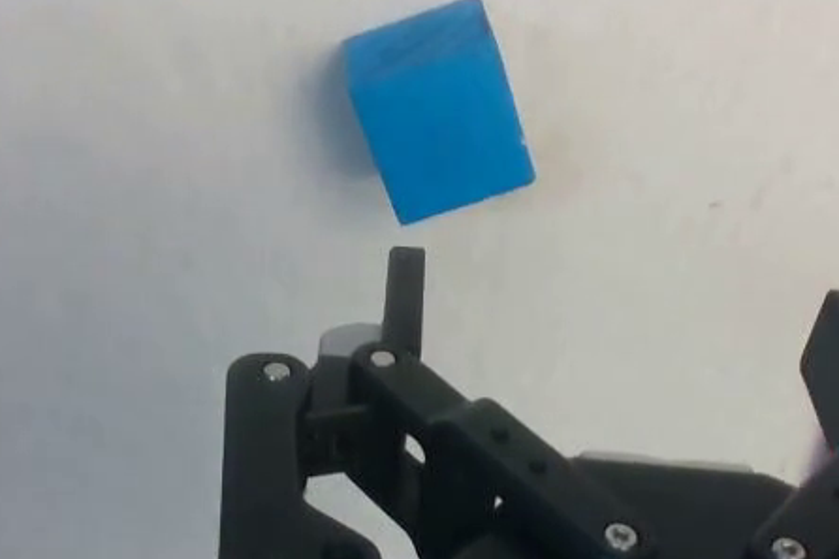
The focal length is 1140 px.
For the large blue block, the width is 4.8 cm.
